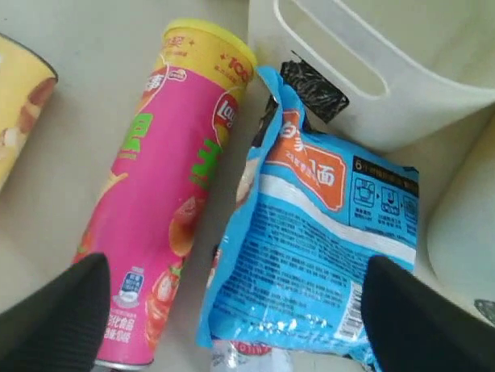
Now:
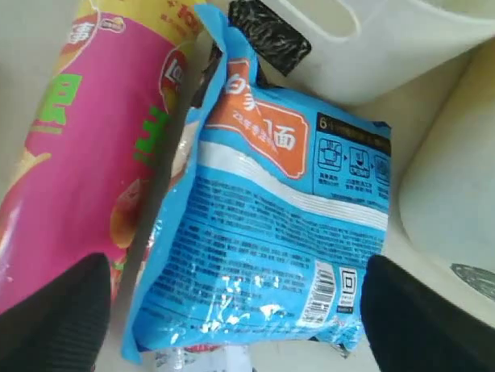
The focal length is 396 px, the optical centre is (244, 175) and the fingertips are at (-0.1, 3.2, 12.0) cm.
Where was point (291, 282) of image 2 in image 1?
[331, 297]
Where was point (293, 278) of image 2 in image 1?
[333, 294]
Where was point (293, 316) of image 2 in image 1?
[332, 328]
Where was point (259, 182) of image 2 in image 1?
[306, 210]
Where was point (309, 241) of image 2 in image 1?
[346, 265]
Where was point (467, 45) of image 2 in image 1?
[473, 108]
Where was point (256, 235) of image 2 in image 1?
[304, 253]
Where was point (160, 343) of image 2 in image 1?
[227, 334]
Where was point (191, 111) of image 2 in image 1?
[252, 149]
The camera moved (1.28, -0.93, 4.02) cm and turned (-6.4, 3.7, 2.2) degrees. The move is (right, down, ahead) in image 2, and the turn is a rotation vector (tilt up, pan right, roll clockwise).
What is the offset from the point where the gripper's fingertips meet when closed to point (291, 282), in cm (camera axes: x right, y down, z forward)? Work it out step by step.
In image 1: (331, 297)
Lens distortion: small
Corrected for the turn = (331, 297) rotated by (6.4, -3.7, -2.2) degrees = (306, 246)
Parallax in y = 246 − 282 = -36 px
Pixels from centre = 246 − 175 = 71 px
Depth = (focal length × move down − pixels from centre × move ahead) ÷ parallax = (396 × (-0.93) − 71 × 4.02) ÷ (-36) = (-368.28 − 285.42) ÷ (-36) = -653.7 ÷ (-36) = 18.2 cm
Right of the camera = (x − centre x) × depth ÷ focal length = (291 − 244) × 18.2 ÷ 396 = 2.2 cm
Down from the camera = (y − centre y) × depth ÷ focal length = (282 − 175) × 18.2 ÷ 396 = 4.9 cm
Offset = (right, down, depth) − fingertips = (2.2, 4.9, 18.2) − (-0.1, 3.2, 12.0) = (2.3, 1.7, 6.2) cm
Between the fingers? no
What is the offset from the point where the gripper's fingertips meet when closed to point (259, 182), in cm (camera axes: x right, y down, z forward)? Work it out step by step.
In image 1: (306, 210)
Lens distortion: small
Corrected for the turn = (306, 210) rotated by (6.4, -3.7, -2.2) degrees = (280, 164)
Parallax in x = 280 − 259 = 21 px
Pixels from centre = 280 − 244 = 36 px
Depth = (focal length × move right − pixels from centre × move ahead) ÷ parallax = (396 × 1.28 − 36 × 4.02) ÷ 21 = (506.88 − 144.72) ÷ 21 = 362.16 ÷ 21 = 17.2 cm
Right of the camera = (x − centre x) × depth ÷ focal length = (259 − 244) × 17.2 ÷ 396 = 0.7 cm
Down from the camera = (y − centre y) × depth ÷ focal length = (182 − 175) × 17.2 ÷ 396 = 0.3 cm
Offset = (right, down, depth) − fingertips = (0.7, 0.3, 17.2) − (-0.1, 3.2, 12.0) = (0.8, -2.9, 5.2) cm
Between the fingers? no
